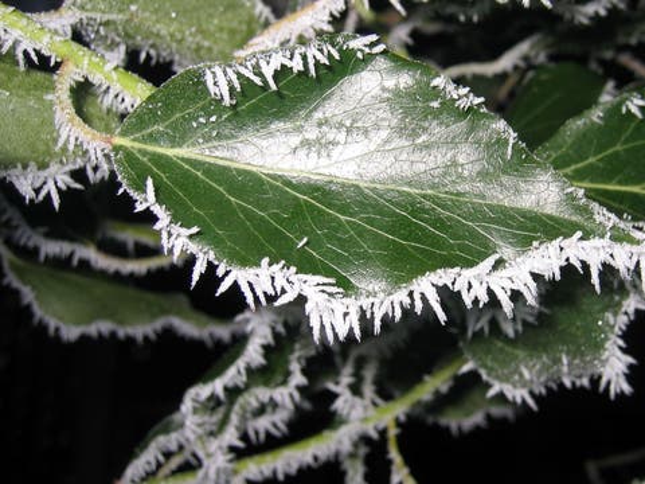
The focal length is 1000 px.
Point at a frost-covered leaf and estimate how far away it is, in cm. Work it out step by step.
Location: (347, 182)
Endpoints: (113, 141), (633, 242)
Size in pixels = sqrt((633 - 113)**2 + (242 - 141)**2) = 530 px
Actual size ~ 6.8 cm
Distance = focal length * actual size / size in pixels = 1000 * 6.8 / 530 = 12.8 cm
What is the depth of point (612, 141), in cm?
16.3
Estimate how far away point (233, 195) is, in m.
0.130
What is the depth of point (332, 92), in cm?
13.2
